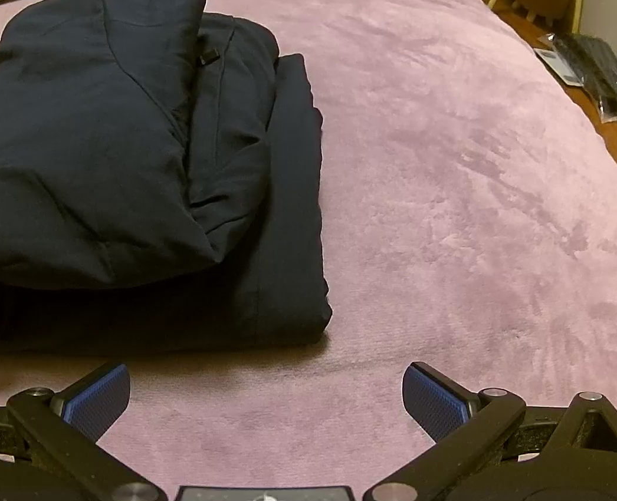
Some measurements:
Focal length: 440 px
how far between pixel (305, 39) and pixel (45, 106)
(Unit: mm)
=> 340 millimetres.
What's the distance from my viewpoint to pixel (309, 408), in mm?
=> 244 millimetres.
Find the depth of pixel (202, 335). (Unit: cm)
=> 23.7 centimetres.
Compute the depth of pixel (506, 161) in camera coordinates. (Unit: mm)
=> 376 millimetres.
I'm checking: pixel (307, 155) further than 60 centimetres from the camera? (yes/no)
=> No.
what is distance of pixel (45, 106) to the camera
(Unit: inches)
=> 8.8 inches.
